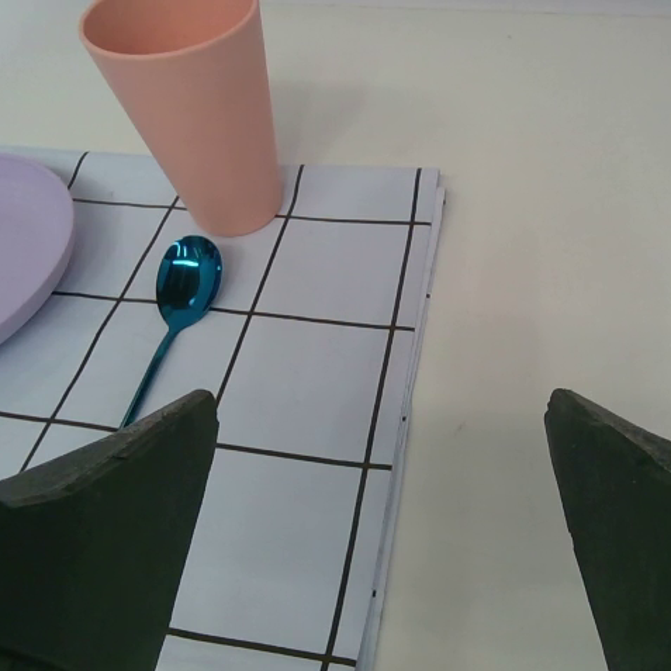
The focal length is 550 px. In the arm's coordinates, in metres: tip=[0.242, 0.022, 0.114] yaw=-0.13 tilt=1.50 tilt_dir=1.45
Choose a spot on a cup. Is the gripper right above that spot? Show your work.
Cup: at (180, 62)
Going straight down, the gripper lands at: (399, 525)
Error right in the picture ≈ -0.091 m
Error up in the picture ≈ 0.173 m
Picture right, in the arm's axes = (cos(yaw), sin(yaw)) = (cos(-0.13), sin(-0.13)) = (0.992, -0.130)
Picture up, in the arm's axes = (-sin(yaw), cos(yaw)) = (0.130, 0.992)
Move = error right × picture right + error up × picture up = -0.091 × (0.992, -0.130) + 0.173 × (0.130, 0.992) = (-0.068, 0.183) m
Target = tip + move = (0.242, 0.022) + (-0.068, 0.183) = (0.174, 0.205) m
Length of the move = √((-0.068)² + 0.183²) = 0.195 m
Lined up (within 0.02 m)? 0.195 ≥ 0.02, so no
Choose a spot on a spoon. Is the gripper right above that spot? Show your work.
Spoon: at (190, 270)
Going straight down, the gripper lands at: (399, 525)
Error right in the picture ≈ -0.113 m
Error up in the picture ≈ 0.133 m
Picture right, in the arm's axes = (cos(yaw), sin(yaw)) = (cos(-0.13), sin(-0.13)) = (0.992, -0.130)
Picture up, in the arm's axes = (-sin(yaw), cos(yaw)) = (0.130, 0.992)
Move = error right × picture right + error up × picture up = -0.113 × (0.992, -0.130) + 0.133 × (0.130, 0.992) = (-0.095, 0.147) m
Target = tip + move = (0.242, 0.022) + (-0.095, 0.147) = (0.147, 0.169) m
Length of the move = √((-0.095)² + 0.147²) = 0.175 m
Lined up (within 0.02 m)? 0.175 ≥ 0.02, so no
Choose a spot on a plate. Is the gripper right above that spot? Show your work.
Plate: at (3, 211)
Going straight down, the gripper lands at: (399, 525)
Error right in the picture ≈ -0.267 m
Error up in the picture ≈ 0.211 m
Picture right, in the arm's axes = (cos(yaw), sin(yaw)) = (cos(-0.13), sin(-0.13)) = (0.992, -0.130)
Picture up, in the arm's axes = (-sin(yaw), cos(yaw)) = (0.130, 0.992)
Move = error right × picture right + error up × picture up = -0.267 × (0.992, -0.130) + 0.211 × (0.130, 0.992) = (-0.237, 0.244) m
Target = tip + move = (0.242, 0.022) + (-0.237, 0.244) = (0.005, 0.266) m
Length of the move = √((-0.237)² + 0.244²) = 0.340 m
Lined up (within 0.02 m)? 0.340 ≥ 0.02, so no
